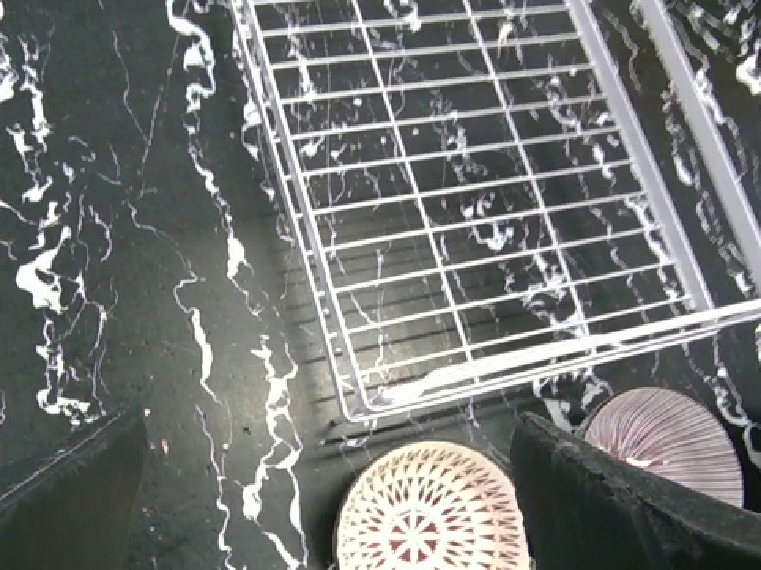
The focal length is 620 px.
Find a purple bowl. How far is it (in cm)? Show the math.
Position in the image: (664, 441)
Edge pixels: (599, 406), (741, 462)
Span in the image = sqrt((741 - 599)**2 + (462 - 406)**2) = 153 px
Physical span ~ 9.8 cm
Depth = focal length * physical span / span in the image = 620 * 9.8 / 153 = 39.7 cm
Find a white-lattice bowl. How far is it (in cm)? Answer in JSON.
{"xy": [435, 545], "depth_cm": 38.2}
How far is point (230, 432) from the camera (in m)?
0.391
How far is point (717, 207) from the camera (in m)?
0.498
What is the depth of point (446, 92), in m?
0.479
